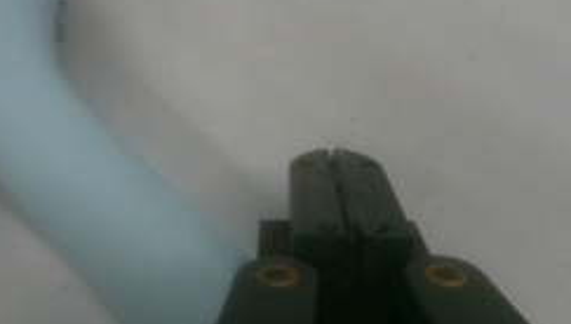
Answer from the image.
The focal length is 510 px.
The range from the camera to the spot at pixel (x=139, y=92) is 124 mm.
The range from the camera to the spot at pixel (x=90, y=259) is 113 mm.
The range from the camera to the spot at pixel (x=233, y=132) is 124 mm.
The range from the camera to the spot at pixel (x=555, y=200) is 130 mm.
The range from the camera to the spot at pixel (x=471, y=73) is 136 mm.
